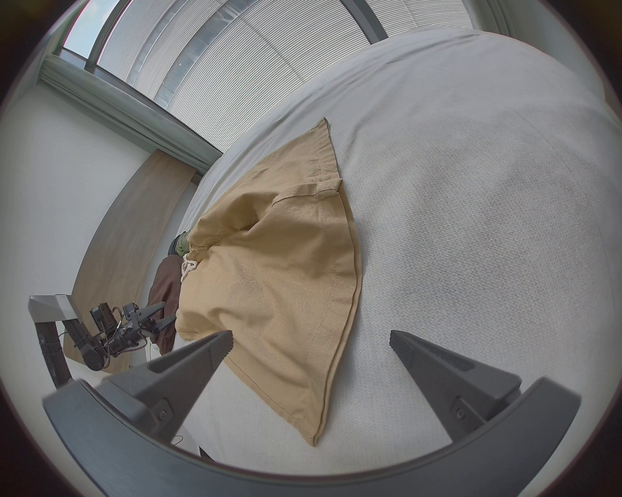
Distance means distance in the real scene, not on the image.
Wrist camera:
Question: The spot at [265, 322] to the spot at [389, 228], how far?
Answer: approx. 15 cm

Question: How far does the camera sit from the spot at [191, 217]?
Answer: approx. 74 cm

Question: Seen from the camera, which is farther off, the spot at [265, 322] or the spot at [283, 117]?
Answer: the spot at [283, 117]

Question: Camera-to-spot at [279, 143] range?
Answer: approx. 38 cm

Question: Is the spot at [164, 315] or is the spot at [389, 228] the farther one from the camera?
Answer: the spot at [164, 315]

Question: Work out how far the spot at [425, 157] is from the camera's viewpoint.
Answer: approx. 13 cm

